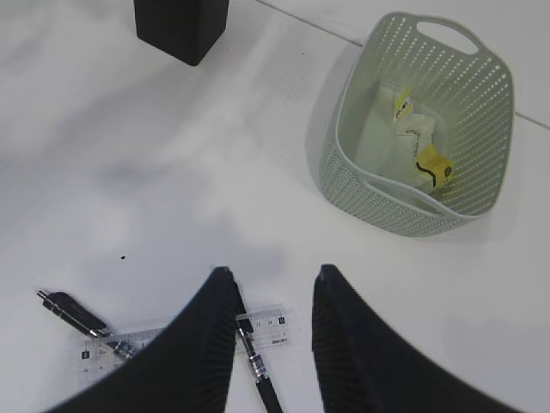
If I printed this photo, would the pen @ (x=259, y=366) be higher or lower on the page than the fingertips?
Lower.
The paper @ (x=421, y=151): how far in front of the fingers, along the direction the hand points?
330 mm.
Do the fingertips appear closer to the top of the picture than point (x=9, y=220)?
No.
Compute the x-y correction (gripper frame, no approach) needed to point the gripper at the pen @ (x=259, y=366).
Left 8 mm; down 189 mm.
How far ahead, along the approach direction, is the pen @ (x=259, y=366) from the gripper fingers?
145 mm.
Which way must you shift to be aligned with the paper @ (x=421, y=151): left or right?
Right.
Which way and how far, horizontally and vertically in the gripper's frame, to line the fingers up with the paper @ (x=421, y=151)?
Right 167 mm; down 78 mm.
